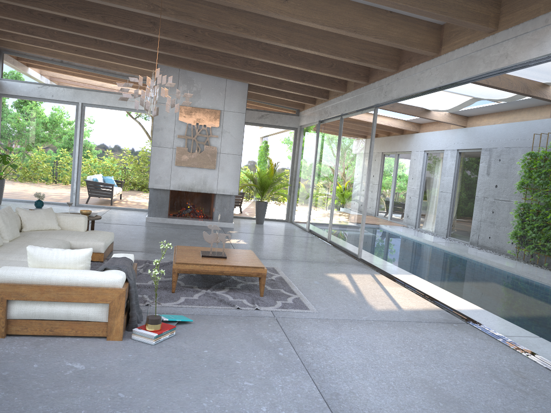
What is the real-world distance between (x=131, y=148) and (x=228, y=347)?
9.82 metres

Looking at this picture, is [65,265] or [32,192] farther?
[32,192]

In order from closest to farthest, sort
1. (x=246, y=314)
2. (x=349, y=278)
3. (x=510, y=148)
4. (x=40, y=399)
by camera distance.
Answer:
(x=40, y=399) → (x=246, y=314) → (x=349, y=278) → (x=510, y=148)

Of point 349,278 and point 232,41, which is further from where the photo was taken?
point 232,41

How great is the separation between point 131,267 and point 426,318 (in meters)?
3.19

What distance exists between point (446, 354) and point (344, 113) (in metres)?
6.47

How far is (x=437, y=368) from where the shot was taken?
3.84 meters

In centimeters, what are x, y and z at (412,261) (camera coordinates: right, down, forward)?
(270, 107, 936)

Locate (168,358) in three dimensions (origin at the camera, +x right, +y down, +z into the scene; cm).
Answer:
(-79, 113, 352)

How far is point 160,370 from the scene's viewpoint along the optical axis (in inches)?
130

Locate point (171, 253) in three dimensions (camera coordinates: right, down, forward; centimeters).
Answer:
(-164, 73, 751)

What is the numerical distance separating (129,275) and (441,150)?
11.9m

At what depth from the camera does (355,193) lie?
910 centimetres

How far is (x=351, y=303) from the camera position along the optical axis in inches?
220

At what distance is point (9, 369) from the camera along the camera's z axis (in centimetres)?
312

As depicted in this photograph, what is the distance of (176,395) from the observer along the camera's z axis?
2.99 meters

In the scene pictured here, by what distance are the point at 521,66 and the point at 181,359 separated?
14.0 feet

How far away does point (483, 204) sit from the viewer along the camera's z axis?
1186 cm

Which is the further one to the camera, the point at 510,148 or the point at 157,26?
the point at 510,148

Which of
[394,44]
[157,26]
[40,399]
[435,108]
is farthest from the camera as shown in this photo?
[435,108]

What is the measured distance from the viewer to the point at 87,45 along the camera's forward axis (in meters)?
9.67

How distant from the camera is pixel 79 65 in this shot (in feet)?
40.1

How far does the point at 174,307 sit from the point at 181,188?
21.0 feet
